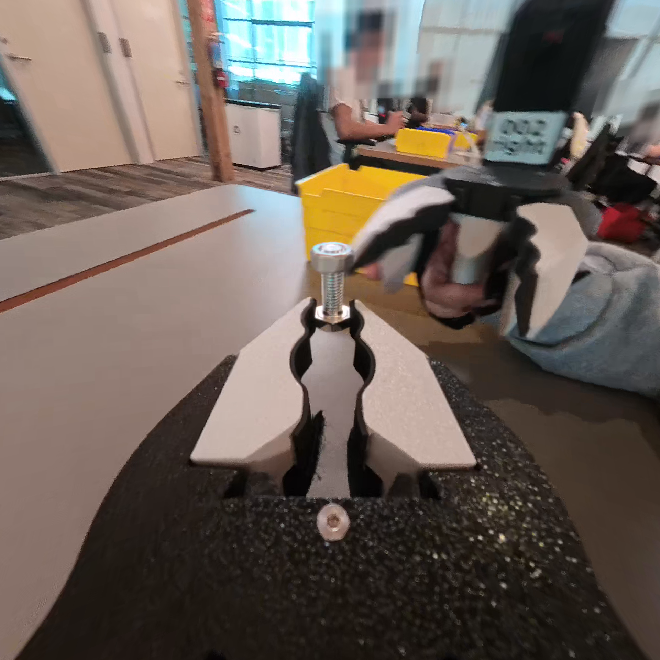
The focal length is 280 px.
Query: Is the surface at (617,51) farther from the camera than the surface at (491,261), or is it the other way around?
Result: the surface at (617,51)
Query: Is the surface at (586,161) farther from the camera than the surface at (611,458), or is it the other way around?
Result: the surface at (586,161)
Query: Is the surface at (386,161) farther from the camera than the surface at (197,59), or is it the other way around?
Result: the surface at (197,59)
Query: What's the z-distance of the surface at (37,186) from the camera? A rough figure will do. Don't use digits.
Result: two hundred fifty-five centimetres
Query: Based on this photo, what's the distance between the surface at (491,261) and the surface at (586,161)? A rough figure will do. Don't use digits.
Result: three hundred ninety-four centimetres
